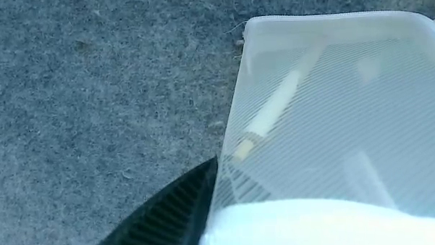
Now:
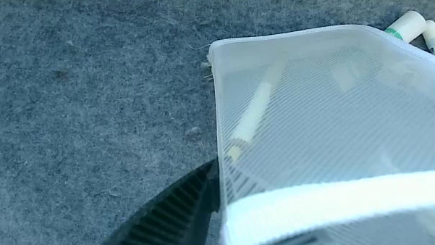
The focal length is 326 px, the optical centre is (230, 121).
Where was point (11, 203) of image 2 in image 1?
[19, 170]
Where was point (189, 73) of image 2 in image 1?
[220, 64]
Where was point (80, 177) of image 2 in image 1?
[94, 154]
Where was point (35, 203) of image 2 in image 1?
[45, 174]
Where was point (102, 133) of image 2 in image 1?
[121, 113]
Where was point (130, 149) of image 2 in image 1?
[149, 134]
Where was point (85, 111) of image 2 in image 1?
[105, 88]
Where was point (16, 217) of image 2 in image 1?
[24, 185]
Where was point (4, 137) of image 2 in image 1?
[18, 102]
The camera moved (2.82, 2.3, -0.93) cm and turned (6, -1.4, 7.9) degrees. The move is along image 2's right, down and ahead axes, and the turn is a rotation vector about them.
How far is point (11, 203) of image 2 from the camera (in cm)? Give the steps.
Same point in image 1: (19, 170)
Lens distortion: small
Without the rotation = (19, 170) rotated by (-6, 1.4, -7.9) degrees = (36, 233)
Disparity in y = 233 − 203 = 30 px
Pixels from centre = 233 − 121 = 112 px
Depth = (focal length × move down − pixels from centre × move ahead) ÷ disparity = (326 × 2.3 − 112 × (-0.93)) ÷ 30 = (749.8 − (-104.16)) ÷ 30 = 853.96 ÷ 30 = 28.5 cm
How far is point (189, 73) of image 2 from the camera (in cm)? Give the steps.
Same point in image 1: (220, 64)
Lens distortion: small
Without the rotation = (220, 64) rotated by (-6, 1.4, -7.9) degrees = (223, 100)
Disparity in x = 223 − 189 = 34 px
Pixels from centre = 223 − 230 = -7 px
Depth = (focal length × move right − pixels from centre × move ahead) ÷ disparity = (326 × 2.82 − (-7) × (-0.93)) ÷ 34 = (919.32 − 6.51) ÷ 34 = 912.81 ÷ 34 = 26.8 cm
